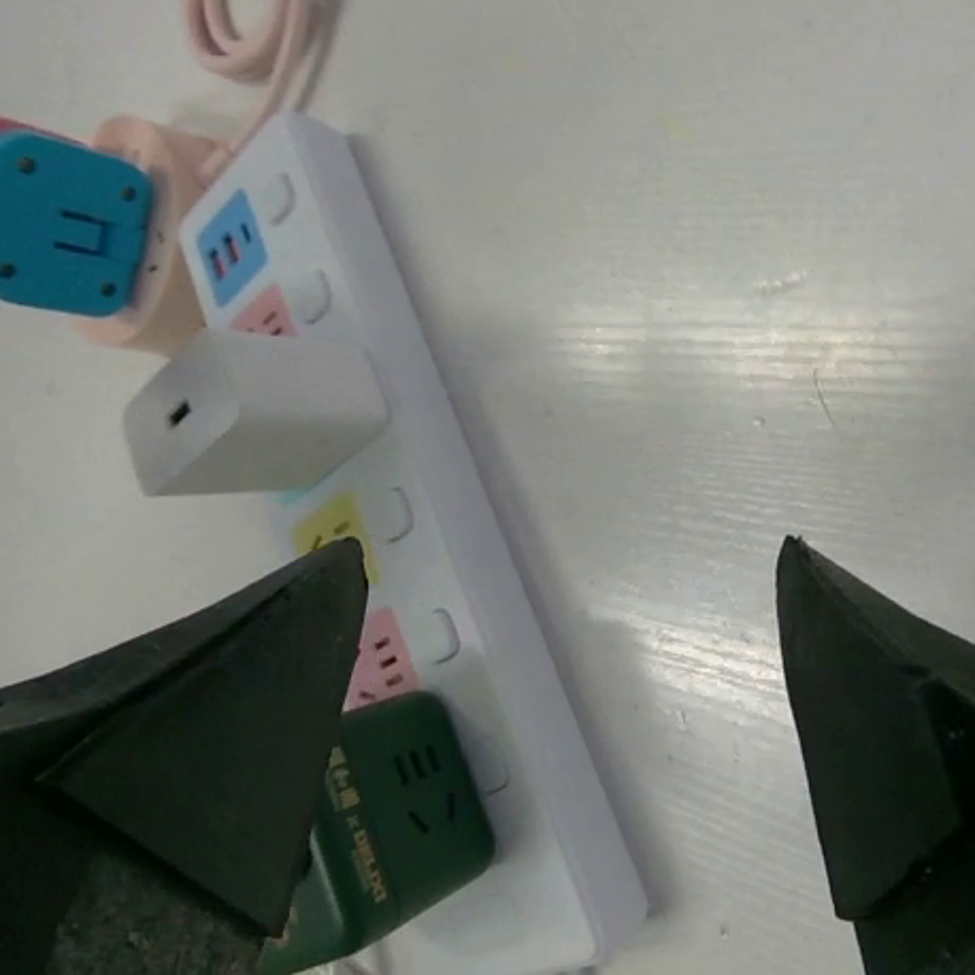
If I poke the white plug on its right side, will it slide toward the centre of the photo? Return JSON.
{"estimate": "no"}
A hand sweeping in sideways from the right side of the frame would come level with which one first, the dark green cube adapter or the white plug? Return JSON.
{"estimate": "the dark green cube adapter"}
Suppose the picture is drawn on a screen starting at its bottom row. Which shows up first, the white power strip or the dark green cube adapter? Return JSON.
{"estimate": "the dark green cube adapter"}
